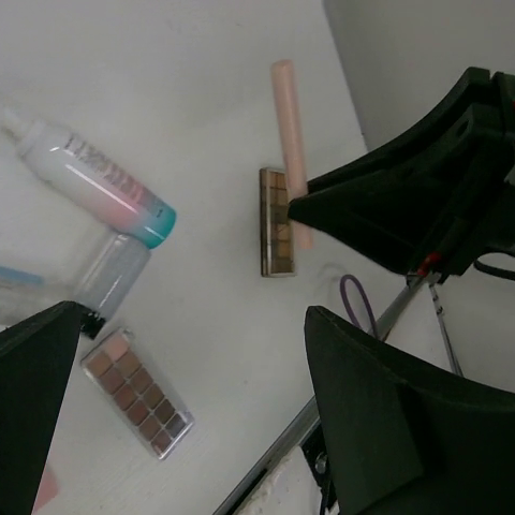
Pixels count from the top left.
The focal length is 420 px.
<question>Is this statement false or true: the bottle @ 53,150 is not to the left of the eyeshadow palette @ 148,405?
A) true B) false</question>
<answer>B</answer>
<question>Suppose the eyeshadow palette leans over sideways onto the bottle @ 53,150. Which side of the eyeshadow palette should be propped, right or left, camera's view?
A) right B) left</question>
<answer>B</answer>
<question>If you read the image row by row starting at the bottom edge, which of the bottle @ 53,150 or the eyeshadow palette comes up first?
A) the eyeshadow palette B) the bottle</question>
<answer>A</answer>
<question>If you slide a card upward over the picture from the bottom, which of the bottle @ 53,150 or the eyeshadow palette disappears later?
A) the bottle B) the eyeshadow palette</question>
<answer>A</answer>
